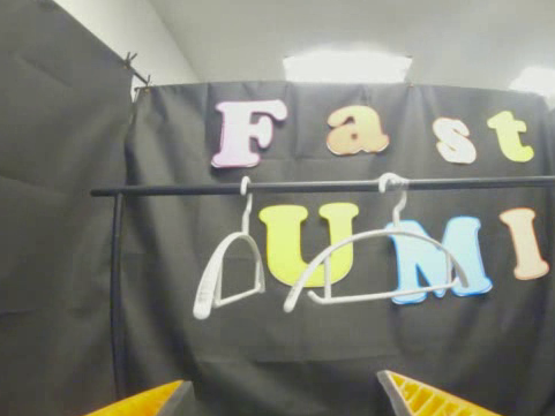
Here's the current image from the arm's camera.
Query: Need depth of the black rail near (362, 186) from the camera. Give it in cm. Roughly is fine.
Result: Approximately 57 cm
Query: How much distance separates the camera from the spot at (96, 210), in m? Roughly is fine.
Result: Approximately 1.22 m
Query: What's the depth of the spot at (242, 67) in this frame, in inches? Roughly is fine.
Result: Approximately 137 in
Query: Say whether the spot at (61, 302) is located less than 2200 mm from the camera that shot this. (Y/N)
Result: Y
